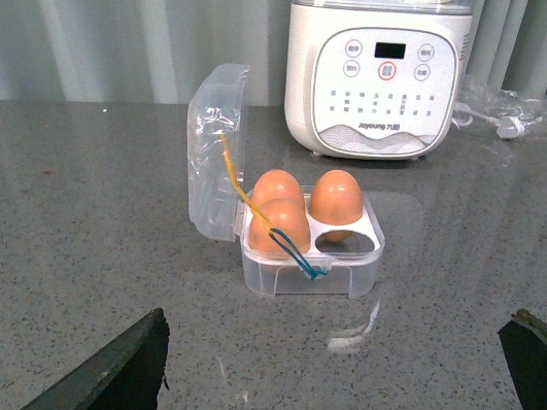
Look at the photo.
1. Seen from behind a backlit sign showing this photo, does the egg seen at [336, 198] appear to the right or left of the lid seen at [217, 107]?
left
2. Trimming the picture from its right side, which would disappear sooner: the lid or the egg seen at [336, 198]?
the egg
